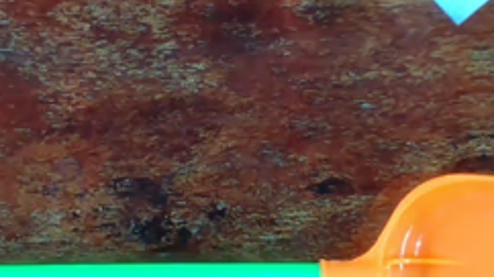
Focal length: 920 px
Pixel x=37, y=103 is 0.000 metres above the table.
